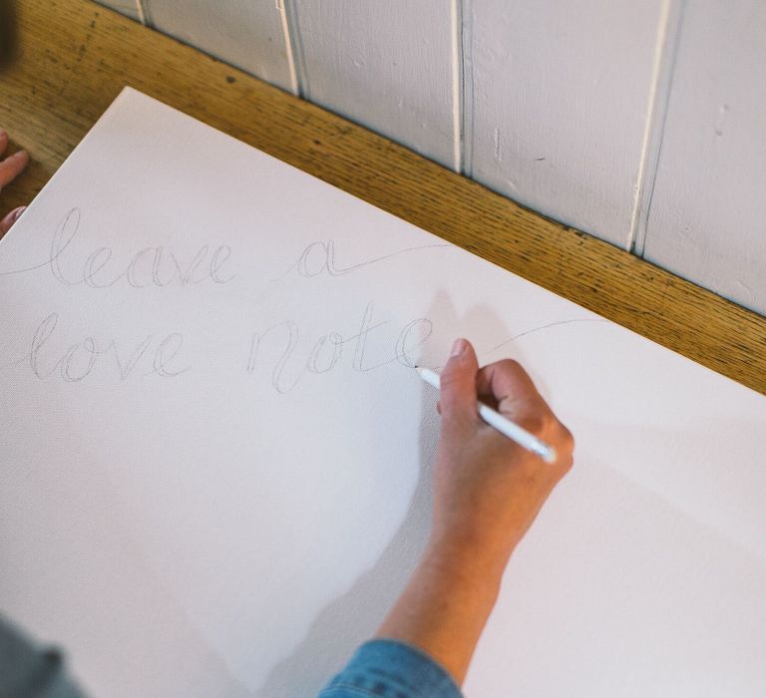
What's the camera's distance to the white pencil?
907 millimeters
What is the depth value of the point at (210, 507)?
936 millimeters
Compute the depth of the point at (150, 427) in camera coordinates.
966 millimeters
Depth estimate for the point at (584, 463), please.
932 millimeters
